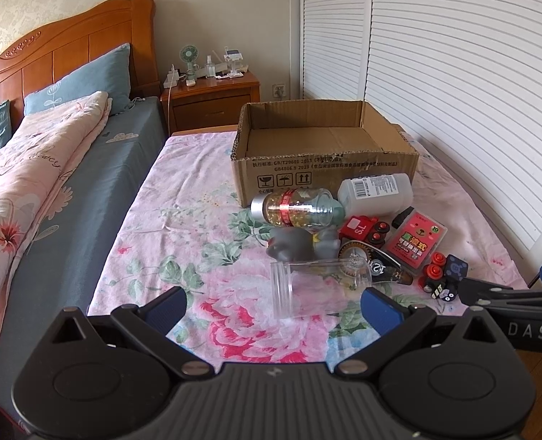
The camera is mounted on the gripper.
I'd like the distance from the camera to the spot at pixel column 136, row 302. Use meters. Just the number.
0.265
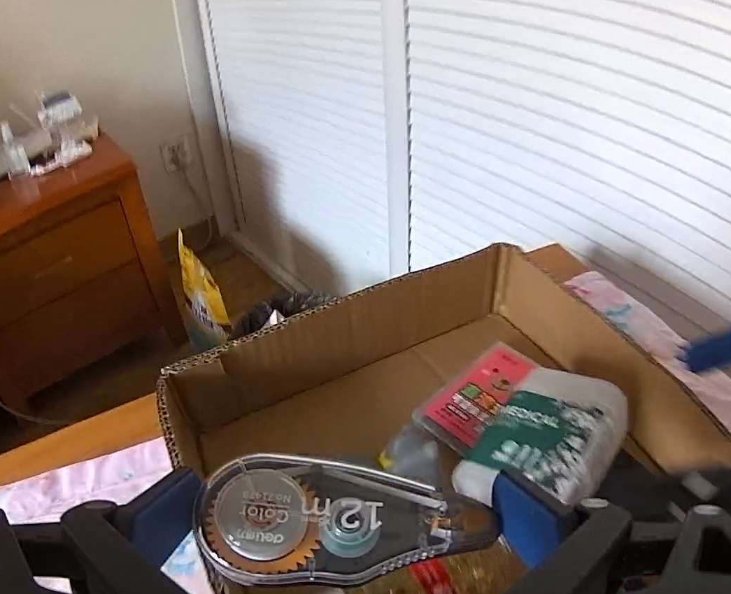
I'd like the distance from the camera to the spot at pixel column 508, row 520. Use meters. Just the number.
0.126
